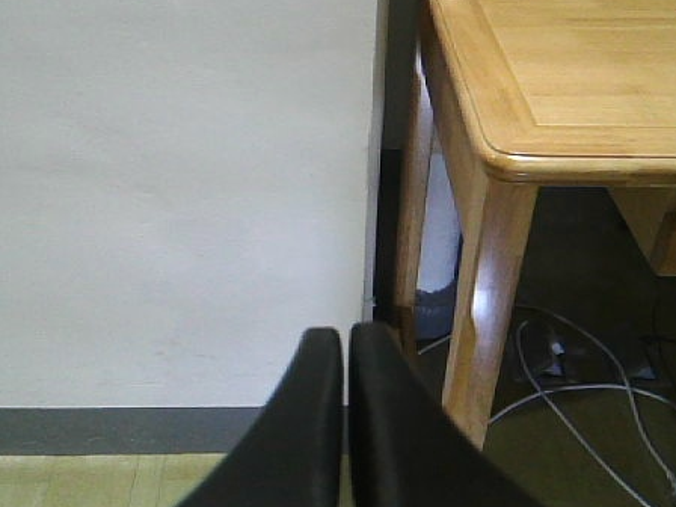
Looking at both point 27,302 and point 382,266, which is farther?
point 382,266

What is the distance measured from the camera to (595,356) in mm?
1408

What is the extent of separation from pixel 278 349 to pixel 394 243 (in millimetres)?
301

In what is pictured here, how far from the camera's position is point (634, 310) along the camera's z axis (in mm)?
1508

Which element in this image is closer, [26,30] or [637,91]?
[637,91]

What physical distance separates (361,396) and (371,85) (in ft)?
2.376

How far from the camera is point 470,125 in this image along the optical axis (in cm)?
55.2

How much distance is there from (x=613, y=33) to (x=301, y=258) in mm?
461

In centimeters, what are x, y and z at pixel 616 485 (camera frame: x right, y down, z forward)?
(43.4, 35.9, 120.6)

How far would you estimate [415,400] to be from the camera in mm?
95

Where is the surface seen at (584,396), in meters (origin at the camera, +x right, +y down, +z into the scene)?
(0.433, 0.248, 1.340)

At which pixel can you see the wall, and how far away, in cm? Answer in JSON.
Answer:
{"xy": [119, 130], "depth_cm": 76.8}

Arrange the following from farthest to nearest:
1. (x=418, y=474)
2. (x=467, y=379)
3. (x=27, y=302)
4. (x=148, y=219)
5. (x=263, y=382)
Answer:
(x=263, y=382) → (x=27, y=302) → (x=148, y=219) → (x=467, y=379) → (x=418, y=474)

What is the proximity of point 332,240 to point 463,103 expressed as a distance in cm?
38.5

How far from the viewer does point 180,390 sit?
1117 mm

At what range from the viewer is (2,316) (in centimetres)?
98.7

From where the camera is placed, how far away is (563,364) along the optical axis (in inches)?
54.75

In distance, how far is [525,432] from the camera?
4.195 feet
